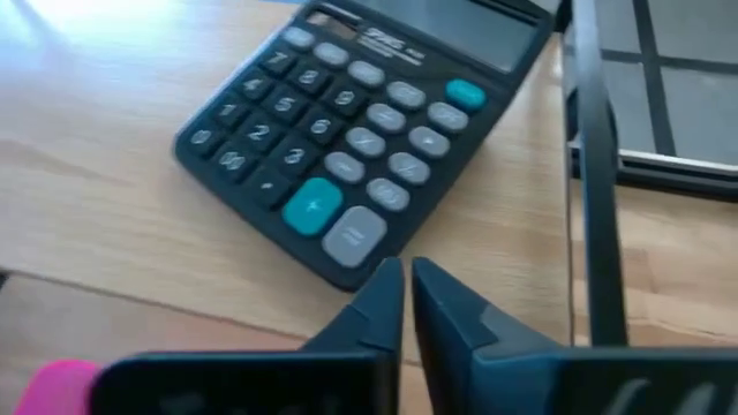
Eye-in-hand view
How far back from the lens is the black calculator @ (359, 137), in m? 0.161
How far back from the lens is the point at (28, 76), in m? 0.228
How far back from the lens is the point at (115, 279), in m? 0.159
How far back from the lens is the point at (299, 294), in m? 0.153
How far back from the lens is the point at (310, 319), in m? 0.148
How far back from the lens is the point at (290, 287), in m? 0.154
